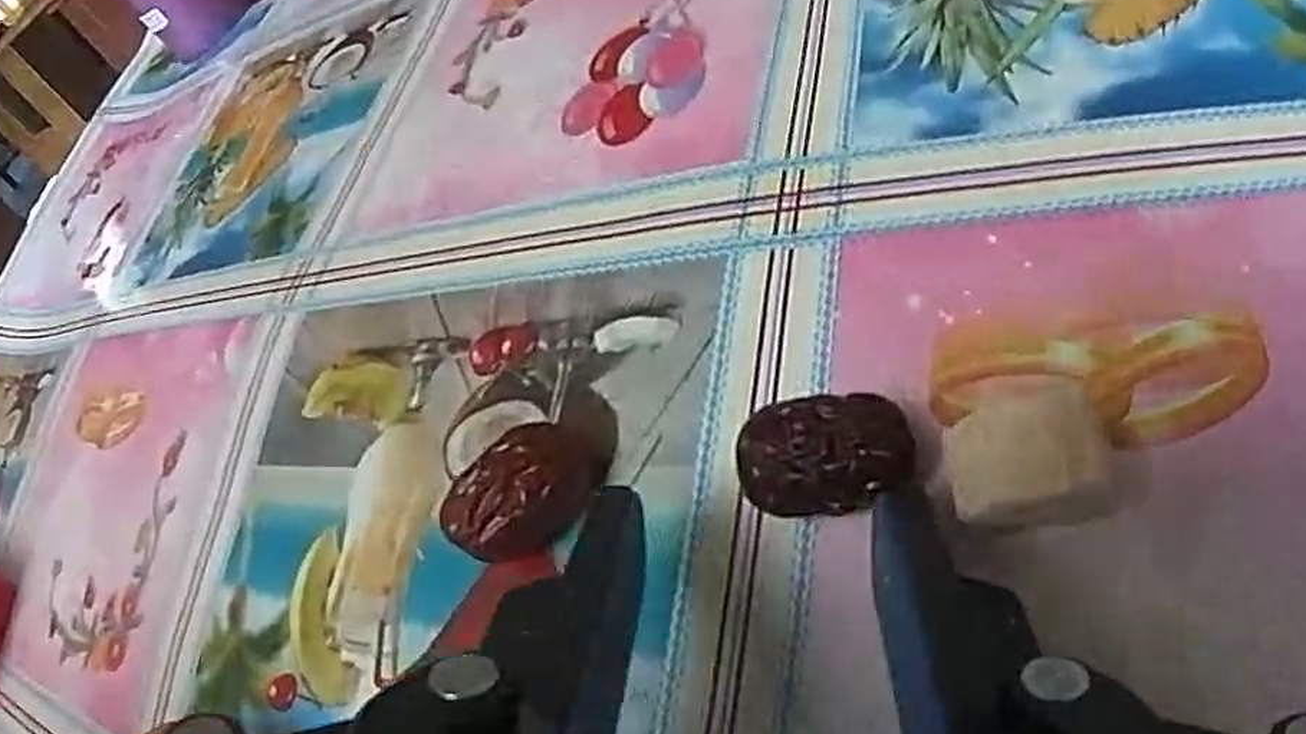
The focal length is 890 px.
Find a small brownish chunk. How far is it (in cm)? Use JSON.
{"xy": [805, 451], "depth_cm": 12.8}
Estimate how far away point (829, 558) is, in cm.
12.8
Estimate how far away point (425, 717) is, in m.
0.066
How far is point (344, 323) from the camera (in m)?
0.204
